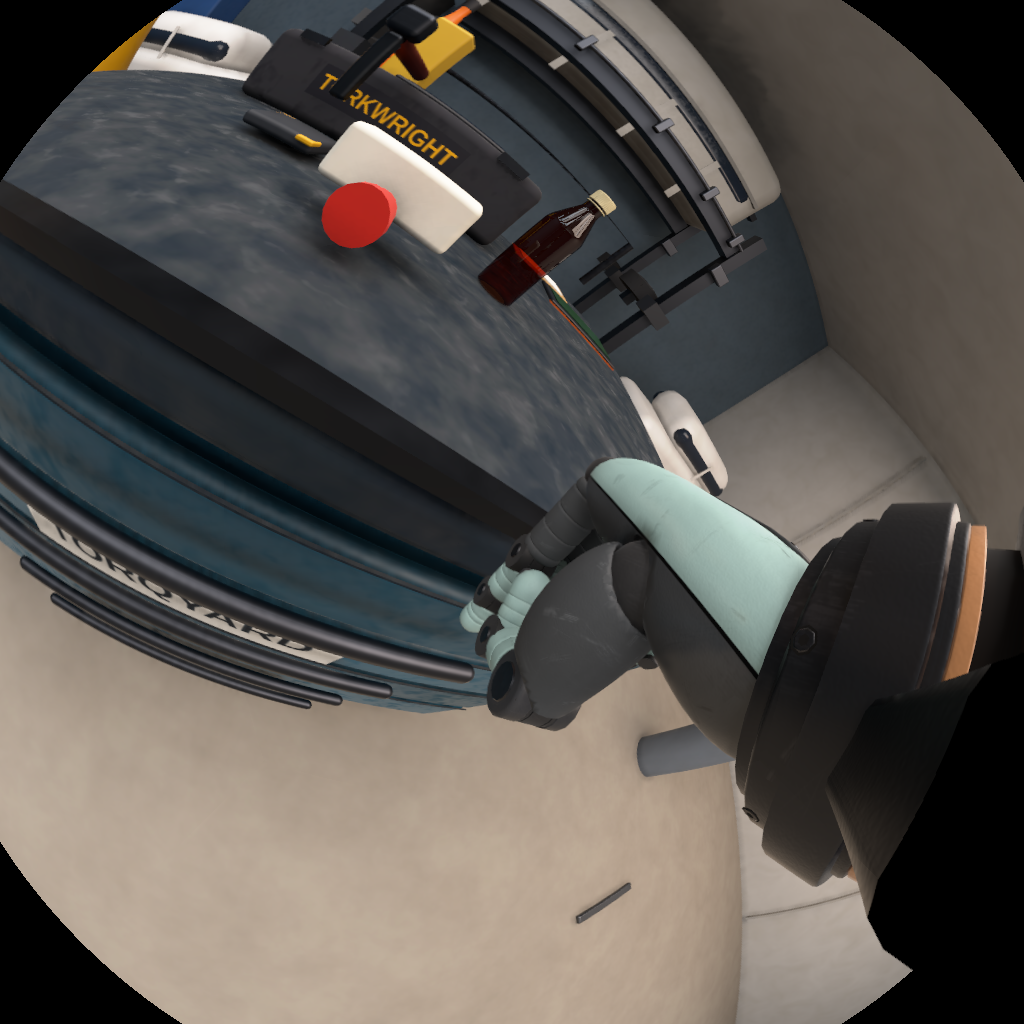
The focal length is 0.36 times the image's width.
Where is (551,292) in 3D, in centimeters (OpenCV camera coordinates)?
(11.3, -63.1, 92.2)

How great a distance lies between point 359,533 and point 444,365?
0.454ft

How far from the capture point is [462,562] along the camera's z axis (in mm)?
233

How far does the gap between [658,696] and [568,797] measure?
125.7 centimetres

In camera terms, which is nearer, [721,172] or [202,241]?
[202,241]

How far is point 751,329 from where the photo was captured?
3.515 meters

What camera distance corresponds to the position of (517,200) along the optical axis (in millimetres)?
538

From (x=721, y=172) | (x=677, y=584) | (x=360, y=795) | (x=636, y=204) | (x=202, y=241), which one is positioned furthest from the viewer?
(x=636, y=204)

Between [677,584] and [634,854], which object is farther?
[634,854]

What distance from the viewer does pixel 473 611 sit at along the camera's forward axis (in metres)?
0.157

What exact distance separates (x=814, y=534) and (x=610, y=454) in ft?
13.534

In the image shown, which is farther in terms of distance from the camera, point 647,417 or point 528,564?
point 647,417

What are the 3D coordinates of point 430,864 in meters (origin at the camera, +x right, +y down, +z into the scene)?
(-0.231, 0.997, 0.679)

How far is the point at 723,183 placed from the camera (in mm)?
1685

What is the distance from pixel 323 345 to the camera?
0.542 feet

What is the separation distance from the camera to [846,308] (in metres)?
2.497

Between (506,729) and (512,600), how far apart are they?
127.9cm

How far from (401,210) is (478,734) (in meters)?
1.307

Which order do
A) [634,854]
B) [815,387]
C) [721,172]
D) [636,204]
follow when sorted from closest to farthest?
[634,854] → [721,172] → [636,204] → [815,387]

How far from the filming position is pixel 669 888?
47.22 inches

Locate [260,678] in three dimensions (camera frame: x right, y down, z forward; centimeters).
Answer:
(-35.4, 23.5, 39.6)

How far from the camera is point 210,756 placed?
0.483 metres

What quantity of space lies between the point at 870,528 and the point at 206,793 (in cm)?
101.6
